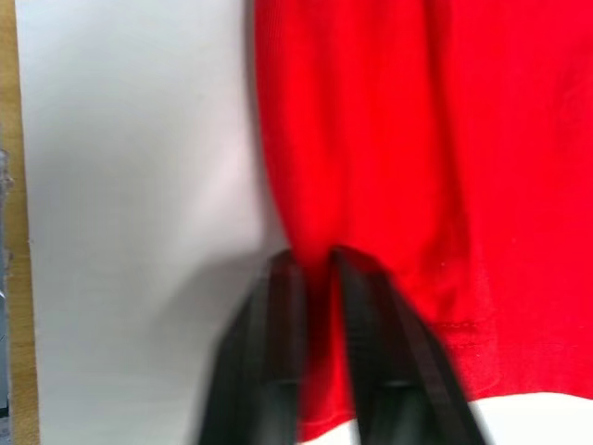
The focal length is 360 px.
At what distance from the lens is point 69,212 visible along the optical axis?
86mm

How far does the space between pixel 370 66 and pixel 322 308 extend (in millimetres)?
66

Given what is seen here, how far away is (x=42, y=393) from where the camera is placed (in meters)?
0.09

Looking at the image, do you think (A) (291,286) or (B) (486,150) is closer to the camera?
(A) (291,286)

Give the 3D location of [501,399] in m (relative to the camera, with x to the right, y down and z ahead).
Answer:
(0.072, 0.063, 0.125)

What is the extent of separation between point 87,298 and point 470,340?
0.11 meters

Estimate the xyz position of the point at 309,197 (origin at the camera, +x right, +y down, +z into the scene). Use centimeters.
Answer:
(0.3, -0.6, 9.3)

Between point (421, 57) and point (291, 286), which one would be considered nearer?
point (291, 286)

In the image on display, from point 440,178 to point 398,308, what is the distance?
0.170 ft

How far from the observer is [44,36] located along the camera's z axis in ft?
0.27

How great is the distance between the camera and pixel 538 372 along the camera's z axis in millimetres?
128

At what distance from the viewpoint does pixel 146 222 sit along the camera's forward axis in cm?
9.1

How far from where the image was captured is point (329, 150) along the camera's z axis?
0.311 feet

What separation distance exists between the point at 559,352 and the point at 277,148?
12.4 centimetres

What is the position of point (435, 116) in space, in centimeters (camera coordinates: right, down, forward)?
(4.0, -3.0, 10.5)

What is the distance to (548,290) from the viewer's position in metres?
0.12

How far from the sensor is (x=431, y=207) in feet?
0.35

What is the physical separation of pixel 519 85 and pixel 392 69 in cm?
4.6

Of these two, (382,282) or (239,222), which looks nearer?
(382,282)

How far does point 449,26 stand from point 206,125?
7.5 centimetres

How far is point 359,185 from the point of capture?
0.10 metres
